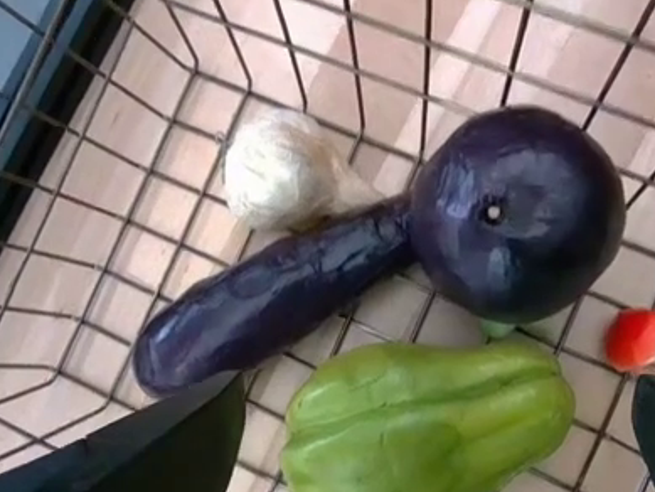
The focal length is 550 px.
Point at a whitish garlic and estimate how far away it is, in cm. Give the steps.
Location: (292, 182)
Edges: (239, 127), (317, 216)
Size in the image = √((317 − 239)² + (216 − 127)²) = 118 px
Physical size ≈ 4.4 cm
Distance = focal length × physical size ÷ size in the image = 550 × 4.4 ÷ 118 = 20.5 cm
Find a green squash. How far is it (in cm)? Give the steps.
Location: (421, 422)
Edges: (286, 443), (562, 439)
Size in the image = √((562 − 286)² + (443 − 439)²) = 276 px
Physical size ≈ 9.4 cm
Distance = focal length × physical size ÷ size in the image = 550 × 9.4 ÷ 276 = 18.7 cm
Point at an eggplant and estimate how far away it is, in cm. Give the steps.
Location: (516, 208)
Edges: (446, 294), (587, 133)
Size in the image = √((587 − 446)² + (294 − 133)²) = 214 px
Physical size ≈ 6.5 cm
Distance = focal length × physical size ÷ size in the image = 550 × 6.5 ÷ 214 = 16.7 cm
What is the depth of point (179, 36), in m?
0.257
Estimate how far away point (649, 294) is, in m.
0.224
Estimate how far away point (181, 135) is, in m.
0.254
